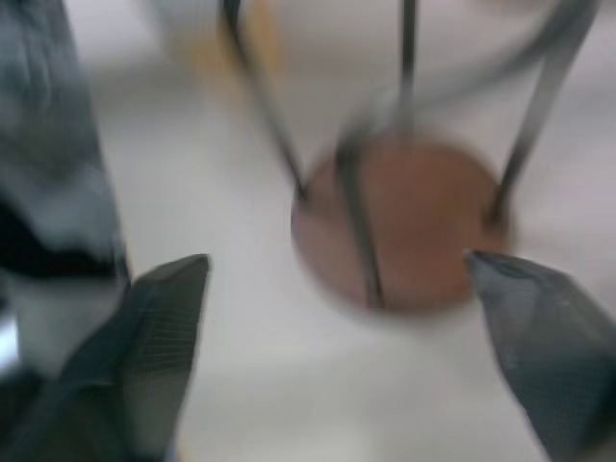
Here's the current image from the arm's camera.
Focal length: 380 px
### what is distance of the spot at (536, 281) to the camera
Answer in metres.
about 0.072 metres

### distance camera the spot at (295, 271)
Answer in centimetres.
about 19.7 centimetres

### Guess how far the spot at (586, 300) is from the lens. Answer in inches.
about 2.6 inches

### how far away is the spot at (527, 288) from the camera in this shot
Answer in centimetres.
about 7.3 centimetres

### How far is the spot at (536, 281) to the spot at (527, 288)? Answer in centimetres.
about 0.2 centimetres

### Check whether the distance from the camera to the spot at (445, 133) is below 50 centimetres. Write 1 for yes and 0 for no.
1

